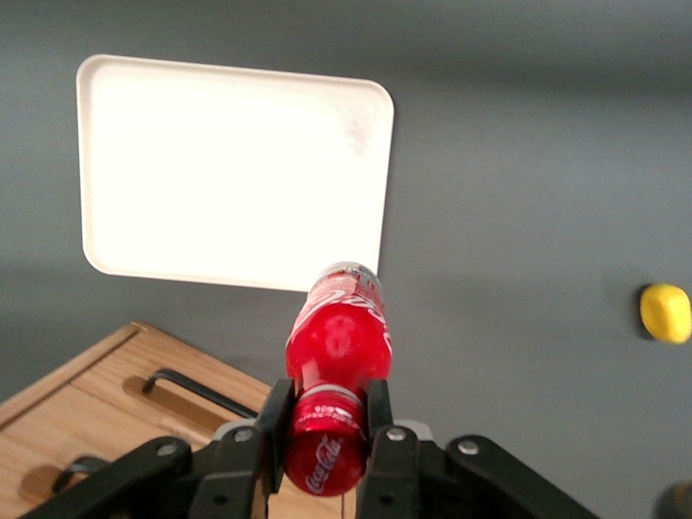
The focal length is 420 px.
Q: distance from camera to the coke bottle at 338,336 in mm?
A: About 181 mm
Q: Does the spot at 364,330 or the spot at 588,204 sit farther from the camera?
A: The spot at 588,204
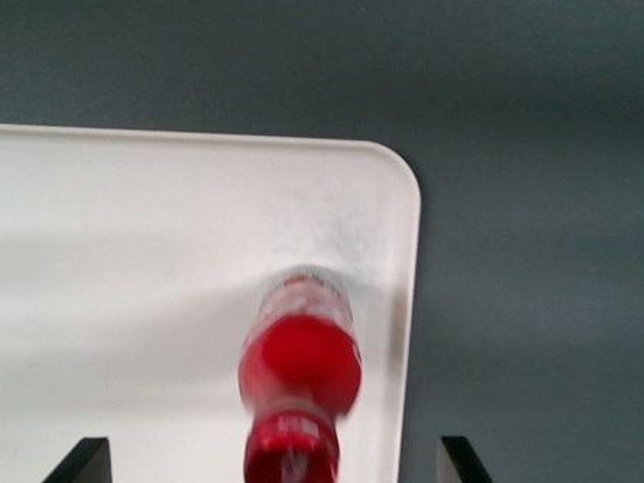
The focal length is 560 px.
Q: distance from camera to the coke bottle at 298,366 in mm?
A: About 198 mm
